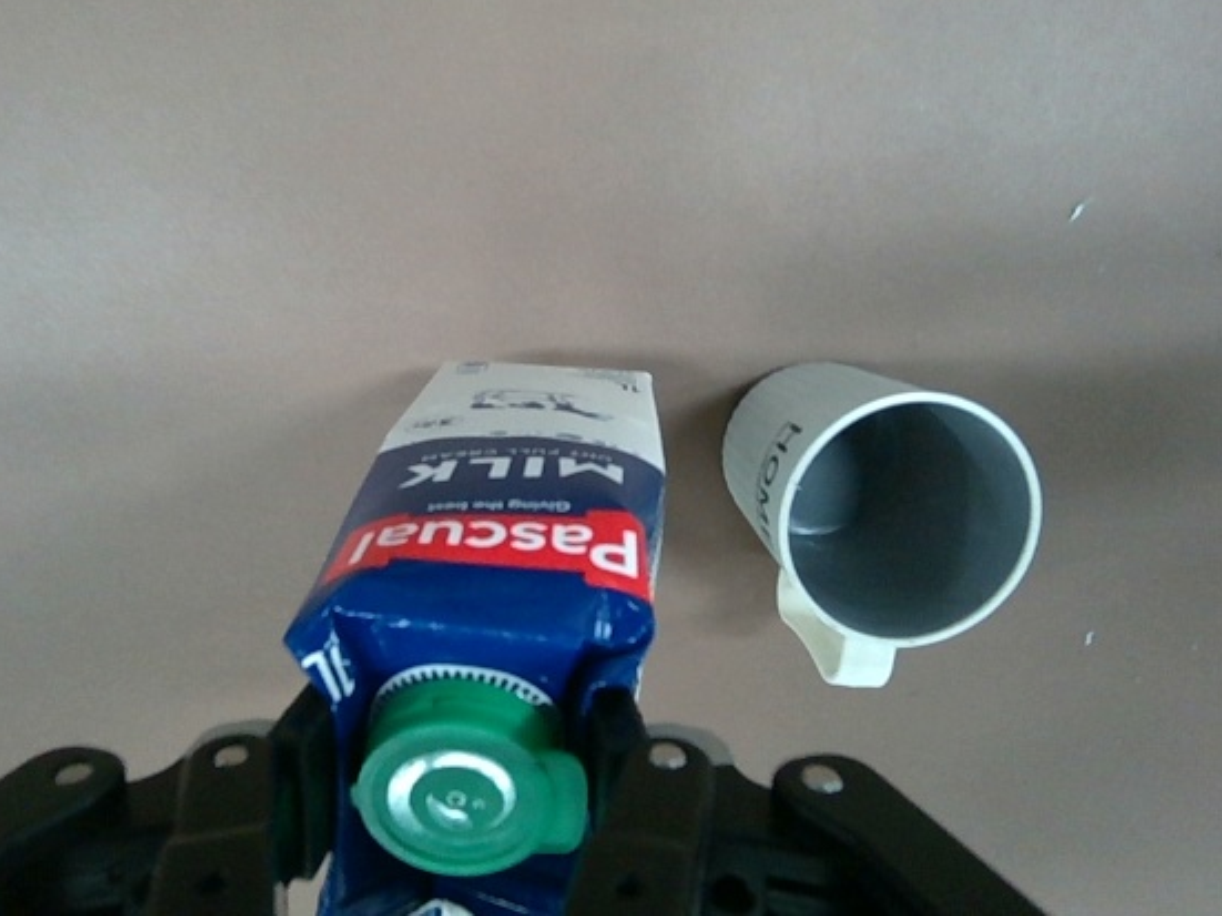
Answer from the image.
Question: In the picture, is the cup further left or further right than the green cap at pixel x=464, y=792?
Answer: right

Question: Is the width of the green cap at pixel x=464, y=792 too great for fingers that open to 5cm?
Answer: no

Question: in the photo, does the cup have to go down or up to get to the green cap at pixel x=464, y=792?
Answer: down

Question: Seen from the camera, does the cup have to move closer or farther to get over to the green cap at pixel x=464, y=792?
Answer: closer

